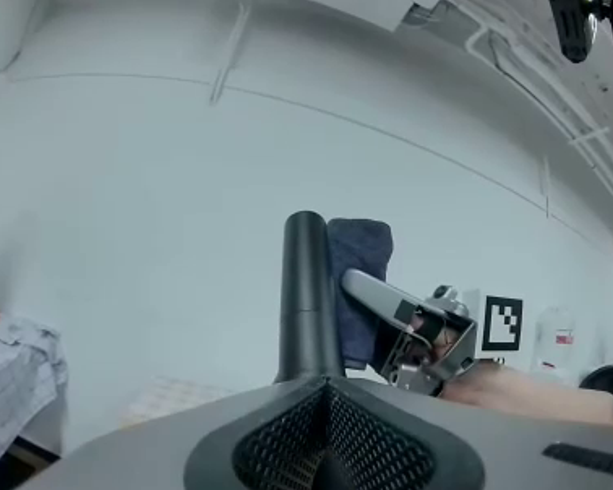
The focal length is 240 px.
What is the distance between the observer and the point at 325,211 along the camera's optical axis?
3.797 ft

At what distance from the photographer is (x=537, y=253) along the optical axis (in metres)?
1.458

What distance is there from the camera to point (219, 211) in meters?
1.064

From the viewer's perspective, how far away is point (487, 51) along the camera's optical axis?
1.150m

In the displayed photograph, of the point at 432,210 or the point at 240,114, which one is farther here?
the point at 432,210

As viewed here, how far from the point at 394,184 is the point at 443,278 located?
23.28 inches

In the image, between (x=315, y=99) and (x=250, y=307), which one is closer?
(x=250, y=307)

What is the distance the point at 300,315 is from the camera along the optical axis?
0.522ft

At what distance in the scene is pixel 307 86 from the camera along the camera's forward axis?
4.124ft

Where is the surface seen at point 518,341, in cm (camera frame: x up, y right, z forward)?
(-9.4, 20.6, 18.0)

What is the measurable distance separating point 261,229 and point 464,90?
1.914 metres

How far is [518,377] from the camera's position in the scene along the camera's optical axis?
0.597 feet

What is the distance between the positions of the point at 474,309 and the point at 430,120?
5.336ft

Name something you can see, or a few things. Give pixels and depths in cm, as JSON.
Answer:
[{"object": "column", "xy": [307, 296], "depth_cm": 16.8}]

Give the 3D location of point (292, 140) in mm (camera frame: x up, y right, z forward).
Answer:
(526, -73, 1186)

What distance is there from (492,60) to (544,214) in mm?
1320

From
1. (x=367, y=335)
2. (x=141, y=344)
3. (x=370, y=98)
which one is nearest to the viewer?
(x=367, y=335)

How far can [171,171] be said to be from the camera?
105.0 cm
